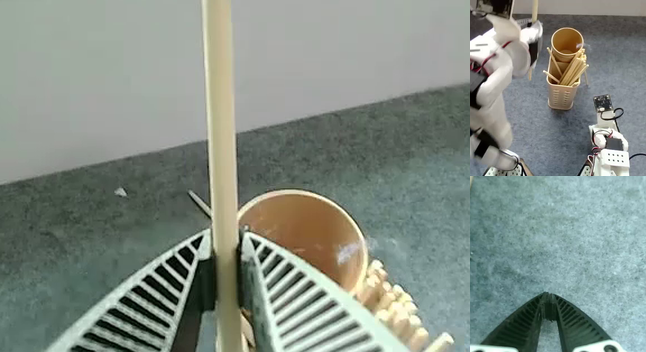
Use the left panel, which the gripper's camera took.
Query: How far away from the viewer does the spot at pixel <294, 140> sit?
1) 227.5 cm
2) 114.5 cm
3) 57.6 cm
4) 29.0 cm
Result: 3
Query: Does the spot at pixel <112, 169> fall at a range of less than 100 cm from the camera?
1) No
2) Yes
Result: 2
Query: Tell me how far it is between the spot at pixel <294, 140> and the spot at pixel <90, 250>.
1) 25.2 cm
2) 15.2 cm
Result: 1
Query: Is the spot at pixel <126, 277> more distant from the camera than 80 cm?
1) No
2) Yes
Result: 1
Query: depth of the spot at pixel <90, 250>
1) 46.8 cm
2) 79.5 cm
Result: 1
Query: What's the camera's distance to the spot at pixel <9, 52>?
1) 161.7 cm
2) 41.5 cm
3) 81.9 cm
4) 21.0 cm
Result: 2
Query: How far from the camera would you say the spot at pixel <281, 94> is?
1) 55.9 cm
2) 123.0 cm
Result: 1
